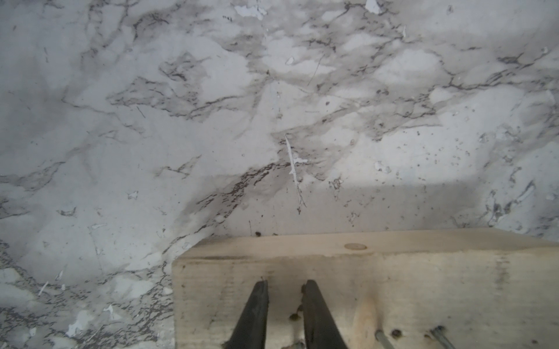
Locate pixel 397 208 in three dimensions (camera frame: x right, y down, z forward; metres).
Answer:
(0.067, 0.017, 0.114)

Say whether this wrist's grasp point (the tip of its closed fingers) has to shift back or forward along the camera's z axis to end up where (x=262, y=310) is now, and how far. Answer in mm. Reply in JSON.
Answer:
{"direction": "back", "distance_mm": 21}

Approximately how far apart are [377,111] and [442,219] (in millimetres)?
70

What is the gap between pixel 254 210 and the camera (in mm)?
115

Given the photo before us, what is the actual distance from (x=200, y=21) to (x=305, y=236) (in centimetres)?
12.5

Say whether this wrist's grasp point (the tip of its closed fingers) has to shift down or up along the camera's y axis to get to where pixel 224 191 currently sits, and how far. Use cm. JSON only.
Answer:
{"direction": "up", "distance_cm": 4.3}

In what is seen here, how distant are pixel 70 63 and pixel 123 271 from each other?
11.4 centimetres

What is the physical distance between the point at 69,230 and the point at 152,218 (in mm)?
50

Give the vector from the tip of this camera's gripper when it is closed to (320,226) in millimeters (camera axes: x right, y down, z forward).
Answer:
(23, -24, 20)

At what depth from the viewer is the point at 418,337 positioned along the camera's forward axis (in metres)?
0.087

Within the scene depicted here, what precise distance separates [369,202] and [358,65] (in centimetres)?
7.2

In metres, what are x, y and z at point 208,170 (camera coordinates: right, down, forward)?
(-0.043, -0.004, 0.113)

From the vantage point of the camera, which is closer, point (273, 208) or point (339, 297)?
point (339, 297)

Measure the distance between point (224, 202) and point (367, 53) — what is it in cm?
11.2

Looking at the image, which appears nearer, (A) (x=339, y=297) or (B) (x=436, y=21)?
(A) (x=339, y=297)

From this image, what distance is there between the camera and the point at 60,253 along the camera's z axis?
0.117m

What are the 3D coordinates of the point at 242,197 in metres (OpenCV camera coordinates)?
(-0.023, 0.011, 0.114)

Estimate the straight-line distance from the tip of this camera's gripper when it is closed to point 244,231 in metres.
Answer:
0.037

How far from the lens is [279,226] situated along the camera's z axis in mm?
116

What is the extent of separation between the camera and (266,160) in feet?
0.370

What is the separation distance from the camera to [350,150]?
0.112 meters

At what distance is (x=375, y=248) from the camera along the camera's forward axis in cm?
9.1

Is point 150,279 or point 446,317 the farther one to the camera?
point 150,279

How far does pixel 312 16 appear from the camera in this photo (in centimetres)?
10.7

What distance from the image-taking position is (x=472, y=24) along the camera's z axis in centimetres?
10.6
